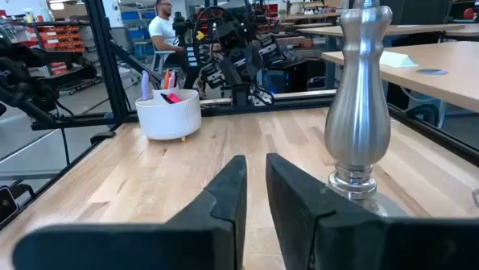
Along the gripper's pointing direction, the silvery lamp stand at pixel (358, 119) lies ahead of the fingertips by 11.7 cm.
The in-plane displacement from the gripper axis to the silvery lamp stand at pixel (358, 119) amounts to 10.0 cm to the right and 2.0 cm down.
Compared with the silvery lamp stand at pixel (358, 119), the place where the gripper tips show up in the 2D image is lower.
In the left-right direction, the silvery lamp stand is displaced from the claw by 10.0 cm to the right.
